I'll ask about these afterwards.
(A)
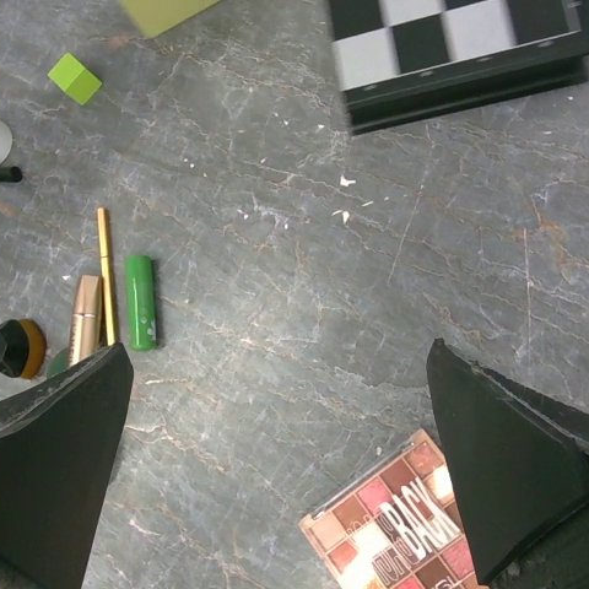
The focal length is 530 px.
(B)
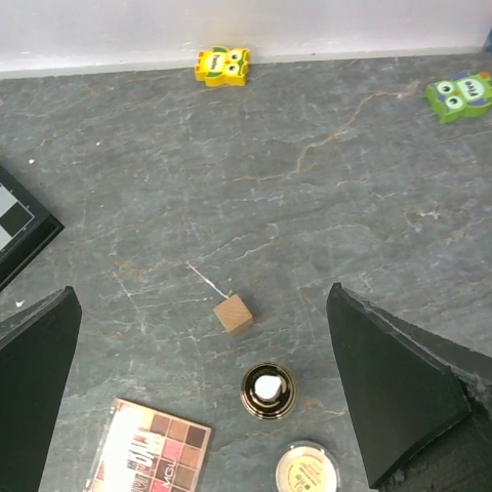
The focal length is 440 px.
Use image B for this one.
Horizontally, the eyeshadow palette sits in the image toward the left.
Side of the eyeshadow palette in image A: right.
